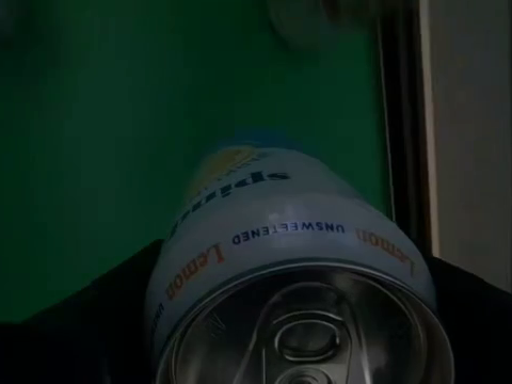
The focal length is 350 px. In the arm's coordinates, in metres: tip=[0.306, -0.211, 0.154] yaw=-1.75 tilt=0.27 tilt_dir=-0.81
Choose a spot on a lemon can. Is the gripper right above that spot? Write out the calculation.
Lemon can: at (292, 276)
Where the gripper would land: (268, 252)
Gap right in the picture ≈ -0.006 m (as if seen from straight overhead; perspective puts the point's pixel right of the landing spot)
Gap up in the picture ≈ 0.009 m (as if seen from straight overhead; perspective puts the point's pixel below the landing spot)
Picture right, in the arm's axes = (cos(yaw), sin(yaw)) = (cos(-1.75), sin(-1.75)) = (-0.178, -0.984)
Picture up, in the arm's axes = (-sin(yaw), cos(yaw)) = (0.984, -0.178)
Move = gap right × picture right + gap up × picture up = -0.006 × (-0.178, -0.984) + 0.009 × (0.984, -0.178) = (0.010, 0.004) m
New position = tip + move = (0.306, -0.211) + (0.010, 0.004) = (0.316, -0.207) m
Distance to move = √(0.010² + 0.004²) = 0.011 m
Lined up (within 0.02 m)? 0.011 < 0.02, so yes
